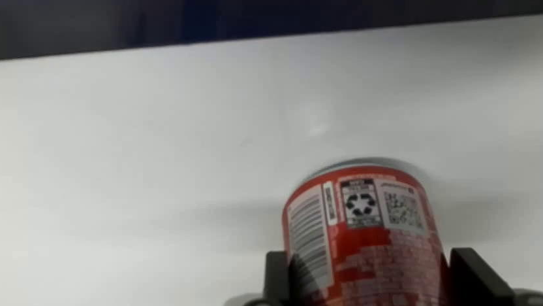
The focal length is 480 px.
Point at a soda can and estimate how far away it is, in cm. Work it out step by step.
Location: (369, 255)
Endpoints: (301, 296), (444, 259)
Size in pixels = sqrt((444 - 301)^2 + (296 - 259)^2) = 148 px
True size: about 4.8 cm
Distance from the camera = focal length * true size / size in pixels = 480 * 4.8 / 148 = 15.6 cm
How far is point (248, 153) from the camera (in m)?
0.168
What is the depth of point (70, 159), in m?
0.164
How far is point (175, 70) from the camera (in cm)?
14.0
